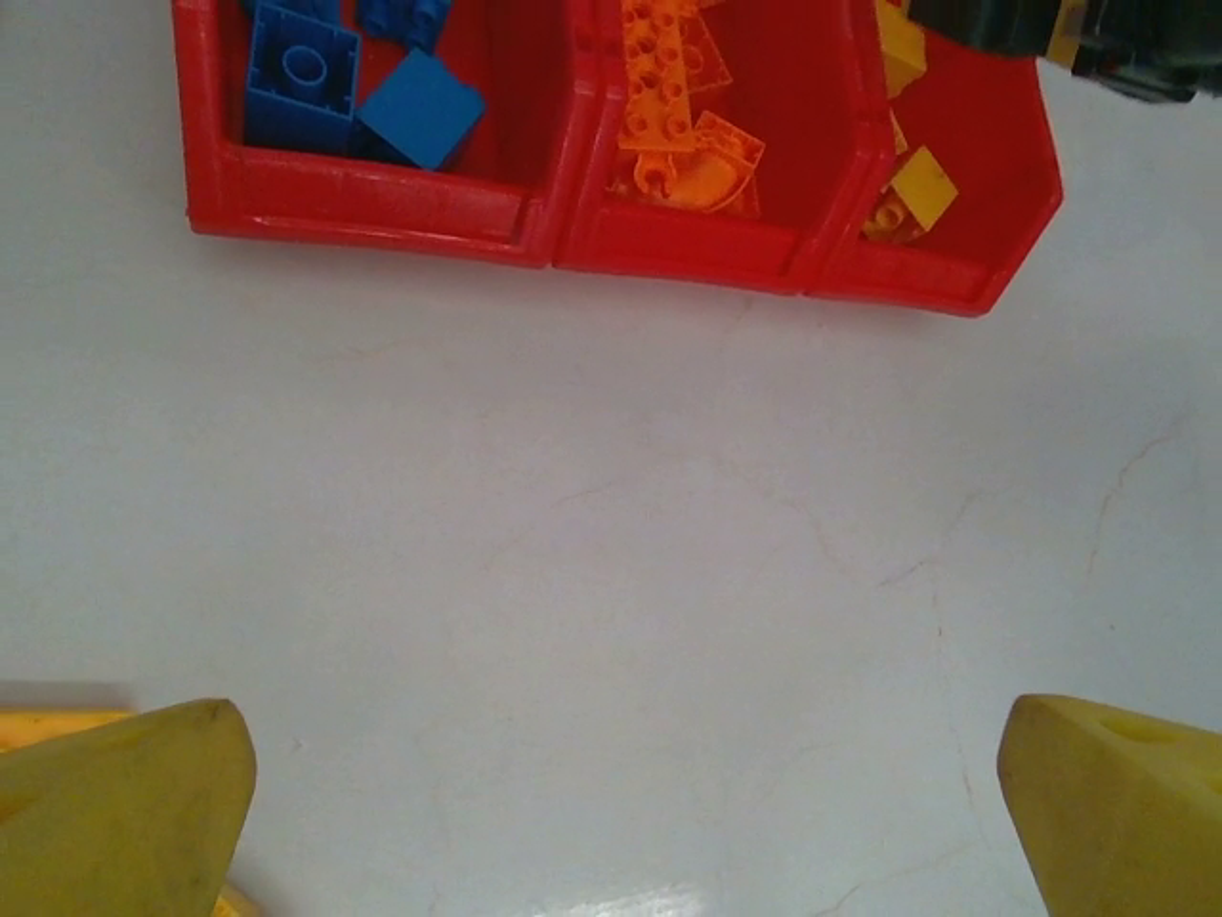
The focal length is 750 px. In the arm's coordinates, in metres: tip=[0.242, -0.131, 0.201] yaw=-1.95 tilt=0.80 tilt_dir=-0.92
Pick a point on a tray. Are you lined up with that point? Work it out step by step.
Tray: pixel (382, 207)
Where the gripper would land if lowered vertically: (372, 669)
Error right in the picture ≈ -0.011 m
Error up in the picture ≈ 0.147 m
Picture right, in the arm's axes = (cos(yaw), sin(yaw)) = (cos(-1.95), sin(-1.95)) = (-0.370, -0.929)
Picture up, in the arm's axes = (-sin(yaw), cos(yaw)) = (0.929, -0.370)
Move = error right × picture right + error up × picture up = -0.011 × (-0.370, -0.929) + 0.147 × (0.929, -0.370) = (0.141, -0.044) m
Goal = tip + move = (0.242, -0.131) + (0.141, -0.044) = (0.383, -0.175) m
Length of the move = √(0.141² + (-0.044)²) = 0.148 m
Lined up (within 0.02 m)? 0.148 ≥ 0.02, so no
